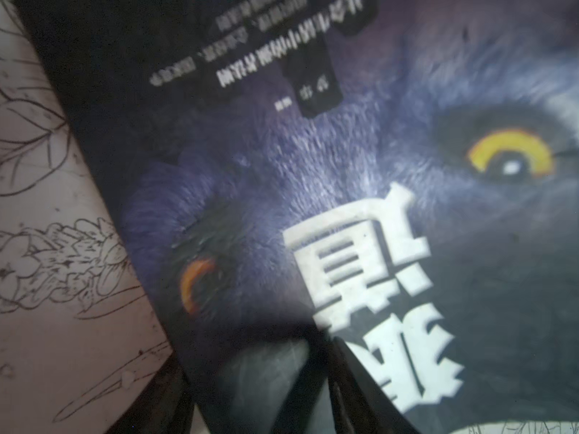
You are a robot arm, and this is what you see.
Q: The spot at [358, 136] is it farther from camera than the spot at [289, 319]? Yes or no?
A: No
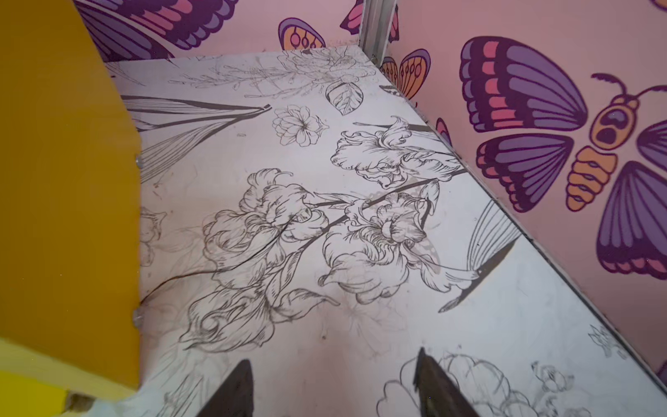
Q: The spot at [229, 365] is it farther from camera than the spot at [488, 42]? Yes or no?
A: No
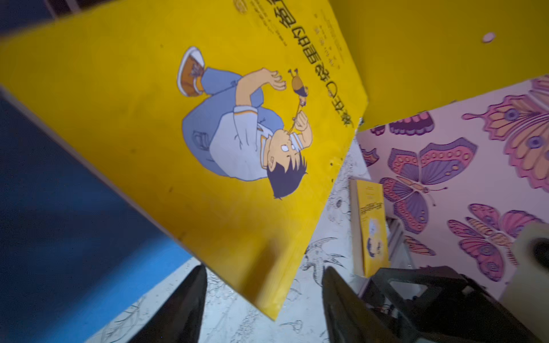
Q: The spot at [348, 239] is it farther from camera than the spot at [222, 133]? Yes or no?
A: Yes
